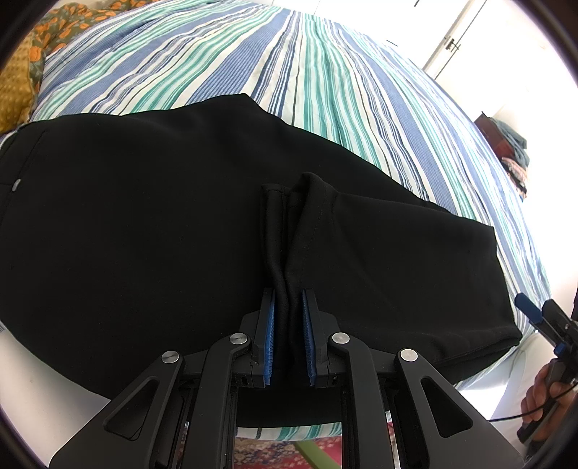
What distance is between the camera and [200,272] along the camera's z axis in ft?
0.40

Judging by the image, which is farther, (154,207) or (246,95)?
(246,95)

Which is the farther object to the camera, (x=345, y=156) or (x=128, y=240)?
(x=345, y=156)

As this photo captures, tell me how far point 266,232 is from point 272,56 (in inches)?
14.53

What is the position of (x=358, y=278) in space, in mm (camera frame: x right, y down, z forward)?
(50, 27, 142)

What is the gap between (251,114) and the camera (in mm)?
177

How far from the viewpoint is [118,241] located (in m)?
0.11

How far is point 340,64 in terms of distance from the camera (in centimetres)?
36.6

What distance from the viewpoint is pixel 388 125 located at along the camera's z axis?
29.3 cm

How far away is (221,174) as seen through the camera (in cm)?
15.1

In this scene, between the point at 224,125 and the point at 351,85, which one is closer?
the point at 224,125

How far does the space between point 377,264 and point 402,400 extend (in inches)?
4.36

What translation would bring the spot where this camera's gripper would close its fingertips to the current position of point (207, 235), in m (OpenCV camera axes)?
(-0.048, -0.036, 0.000)

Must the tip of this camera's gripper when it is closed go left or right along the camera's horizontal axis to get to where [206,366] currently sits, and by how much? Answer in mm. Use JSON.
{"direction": "left", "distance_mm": 26}

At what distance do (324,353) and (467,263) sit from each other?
21.6cm

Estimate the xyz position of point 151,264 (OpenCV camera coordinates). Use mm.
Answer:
(-79, 16, 114)

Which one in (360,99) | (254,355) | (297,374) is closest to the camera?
(254,355)

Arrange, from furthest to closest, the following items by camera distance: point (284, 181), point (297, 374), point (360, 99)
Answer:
point (360, 99), point (284, 181), point (297, 374)

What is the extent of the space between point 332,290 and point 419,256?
0.09 m

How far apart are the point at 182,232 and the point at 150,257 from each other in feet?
0.09

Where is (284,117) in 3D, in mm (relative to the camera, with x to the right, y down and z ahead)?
(0, -136, 224)

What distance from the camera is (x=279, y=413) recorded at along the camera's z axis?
0.10m

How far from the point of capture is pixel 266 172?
0.531ft

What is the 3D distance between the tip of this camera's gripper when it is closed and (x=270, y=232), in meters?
0.04

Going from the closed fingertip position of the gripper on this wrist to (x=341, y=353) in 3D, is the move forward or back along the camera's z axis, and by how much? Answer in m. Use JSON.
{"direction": "back", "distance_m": 0.061}

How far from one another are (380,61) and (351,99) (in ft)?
1.61

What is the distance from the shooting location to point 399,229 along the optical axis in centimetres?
16.2
